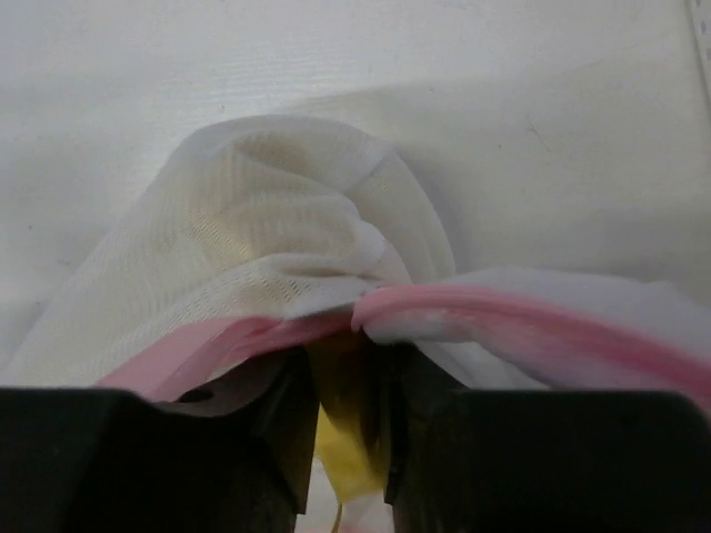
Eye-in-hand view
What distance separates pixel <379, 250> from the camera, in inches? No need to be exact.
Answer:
6 in
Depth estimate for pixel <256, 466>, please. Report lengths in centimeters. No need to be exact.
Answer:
7 cm
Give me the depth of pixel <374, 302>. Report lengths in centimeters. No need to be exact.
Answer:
12 cm
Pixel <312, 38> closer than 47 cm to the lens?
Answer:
yes
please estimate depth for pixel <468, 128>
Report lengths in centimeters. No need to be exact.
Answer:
22 cm
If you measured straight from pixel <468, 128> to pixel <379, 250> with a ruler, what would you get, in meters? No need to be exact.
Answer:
0.10 m
